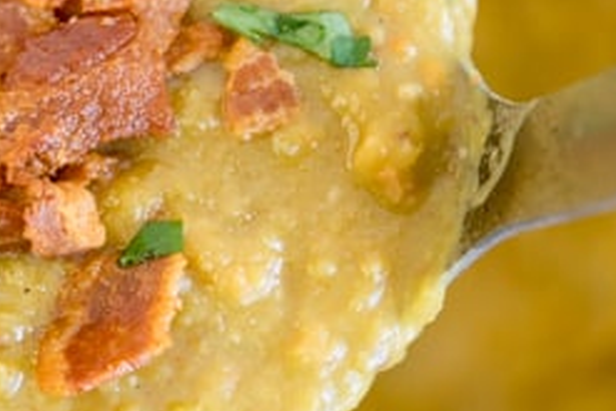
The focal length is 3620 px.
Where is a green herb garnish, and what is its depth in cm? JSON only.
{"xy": [298, 33], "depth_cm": 32.4}
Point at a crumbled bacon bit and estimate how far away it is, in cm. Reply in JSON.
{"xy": [78, 90], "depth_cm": 31.8}
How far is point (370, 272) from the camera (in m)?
0.32
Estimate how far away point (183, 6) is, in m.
0.32
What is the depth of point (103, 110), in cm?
31.8
